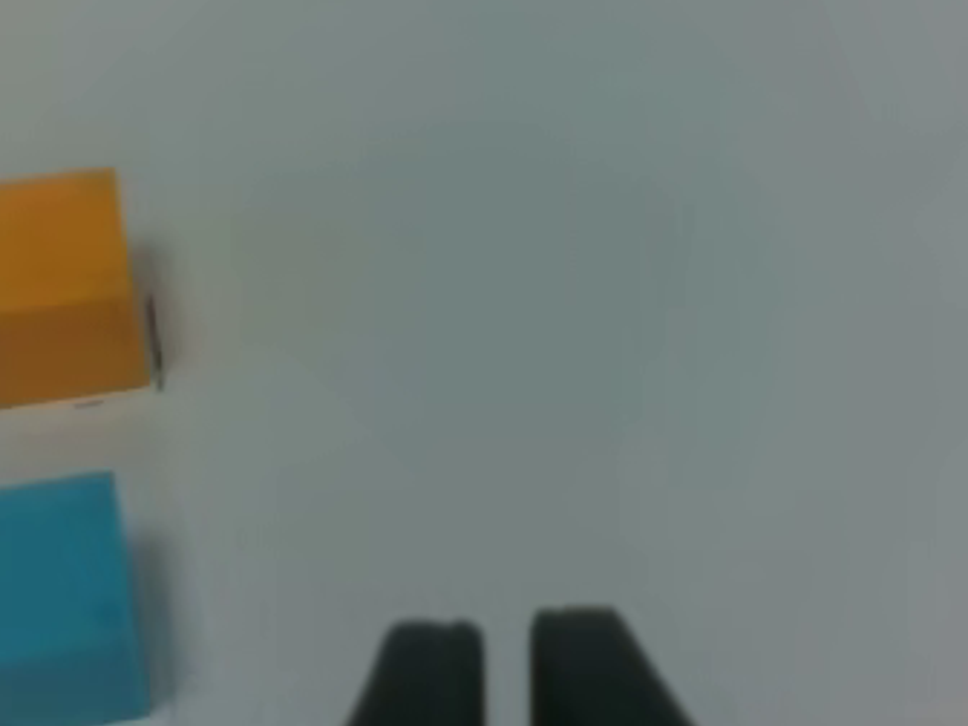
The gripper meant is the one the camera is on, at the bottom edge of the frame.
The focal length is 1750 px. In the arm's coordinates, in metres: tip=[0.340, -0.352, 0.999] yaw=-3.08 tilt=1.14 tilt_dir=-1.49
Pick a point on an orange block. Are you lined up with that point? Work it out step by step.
Orange block: at (44, 303)
Spot straight below the gripper: below the picture
Error right in the picture ≈ -0.090 m
Error up in the picture ≈ 0.212 m
Picture right, in the arm's axes = (cos(yaw), sin(yaw)) = (cos(-3.08), sin(-3.08)) = (-0.998, -0.062)
Picture up, in the arm's axes = (-sin(yaw), cos(yaw)) = (0.062, -0.998)
Move = error right × picture right + error up × picture up = -0.090 × (-0.998, -0.062) + 0.212 × (0.062, -0.998) = (0.103, -0.206) m
New position = tip + move = (0.340, -0.352) + (0.103, -0.206) = (0.443, -0.558) m
Length of the move = √(0.103² + (-0.206)²) = 0.230 m
Lined up (within 0.02 m)? 0.230 ≥ 0.02, so no
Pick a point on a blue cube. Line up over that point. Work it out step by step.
Blue cube: at (33, 620)
Spot straight below the gripper: below the picture
Error right in the picture ≈ -0.083 m
Error up in the picture ≈ 0.131 m
Picture right, in the arm's axes = (cos(yaw), sin(yaw)) = (cos(-3.08), sin(-3.08)) = (-0.998, -0.062)
Picture up, in the arm's axes = (-sin(yaw), cos(yaw)) = (0.062, -0.998)
Move = error right × picture right + error up × picture up = -0.083 × (-0.998, -0.062) + 0.131 × (0.062, -0.998) = (0.091, -0.126) m
New position = tip + move = (0.340, -0.352) + (0.091, -0.126) = (0.431, -0.478) m
Length of the move = √(0.091² + (-0.126)²) = 0.155 m
Lined up to begin with (within 0.02 m)? 0.155 ≥ 0.02, so no
